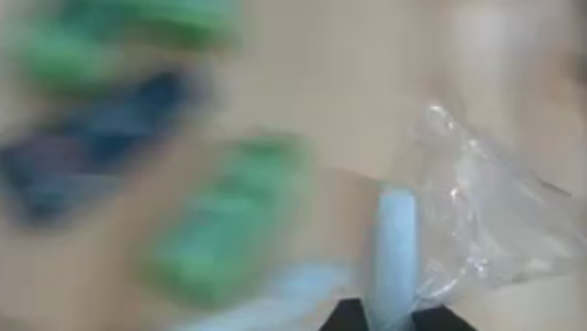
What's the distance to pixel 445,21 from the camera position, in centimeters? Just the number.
46
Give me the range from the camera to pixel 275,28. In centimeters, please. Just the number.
39
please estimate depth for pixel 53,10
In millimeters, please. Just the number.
309
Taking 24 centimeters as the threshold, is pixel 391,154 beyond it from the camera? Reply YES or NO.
YES
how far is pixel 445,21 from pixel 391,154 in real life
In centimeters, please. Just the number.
14
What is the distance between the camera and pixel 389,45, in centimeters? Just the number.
42
